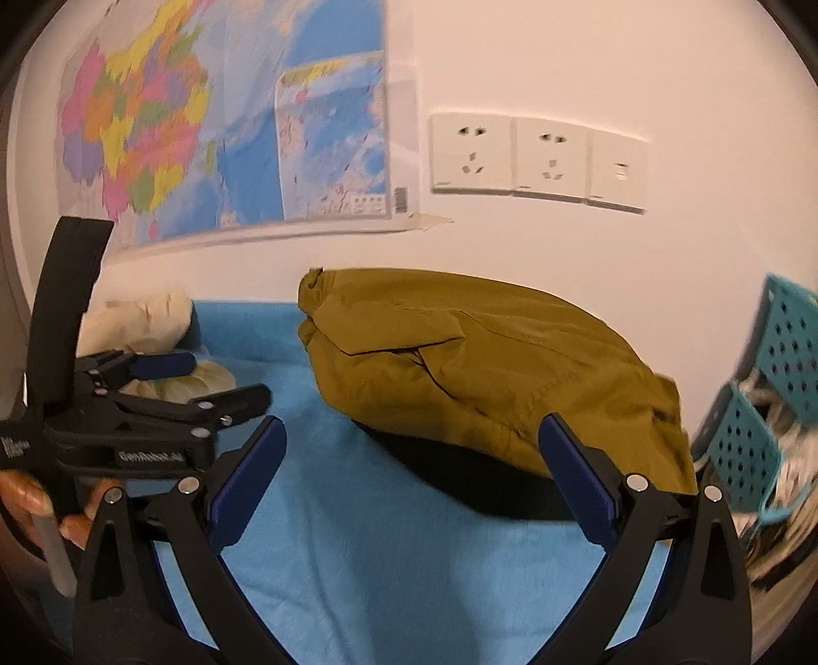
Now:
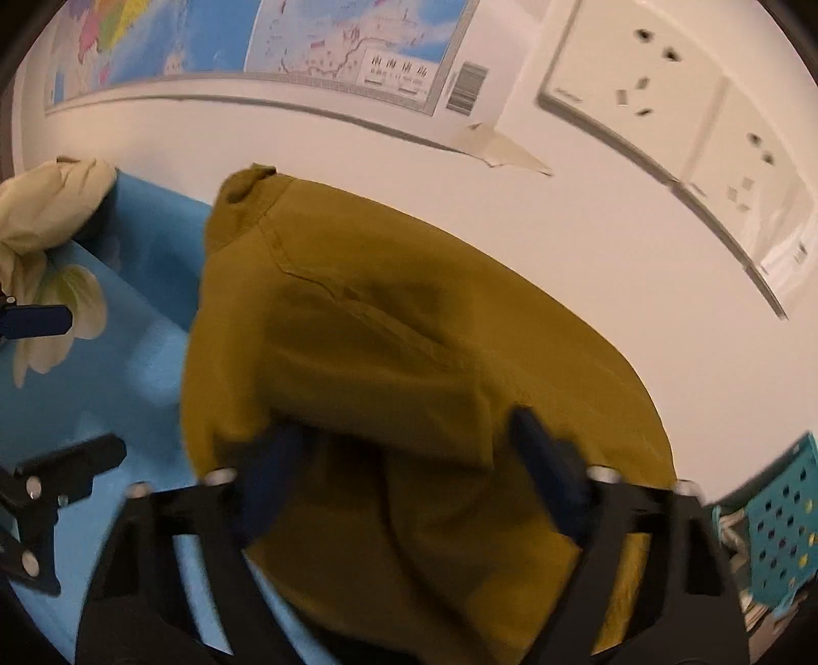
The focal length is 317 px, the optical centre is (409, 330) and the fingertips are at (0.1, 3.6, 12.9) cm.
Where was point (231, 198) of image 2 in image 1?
[310, 286]
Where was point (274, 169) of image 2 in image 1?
[321, 269]
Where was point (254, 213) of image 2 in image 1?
[324, 290]
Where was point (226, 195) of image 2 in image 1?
[307, 285]
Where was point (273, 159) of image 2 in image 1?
[318, 264]
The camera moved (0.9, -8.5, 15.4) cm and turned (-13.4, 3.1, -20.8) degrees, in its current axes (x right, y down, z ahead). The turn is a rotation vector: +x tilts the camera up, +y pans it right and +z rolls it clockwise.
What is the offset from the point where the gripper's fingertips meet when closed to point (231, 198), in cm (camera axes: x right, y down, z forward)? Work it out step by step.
Match in image 1: (310, 286)
Lens distortion: too large to triangulate
Depth by eye ≈ 13.7 cm
Right of the camera ≈ -9.4 cm
Down from the camera ≈ -7.0 cm
Offset = (right, down, depth) − fingertips = (-9.4, -7.0, 13.7) − (0.1, 3.6, 12.9) = (-9.5, -10.6, 0.8) cm
If I closed now, would that point be between the fingertips? no
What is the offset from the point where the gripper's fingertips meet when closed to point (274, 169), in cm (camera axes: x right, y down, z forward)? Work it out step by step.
Match in image 1: (321, 269)
Lens distortion: too large to triangulate
Depth by eye ≈ 15.7 cm
Right of the camera ≈ -8.0 cm
Down from the camera ≈ -9.5 cm
Offset = (right, down, depth) − fingertips = (-8.0, -9.5, 15.7) − (0.1, 3.6, 12.9) = (-8.1, -13.1, 2.8) cm
If I closed now, would that point be between the fingertips? no
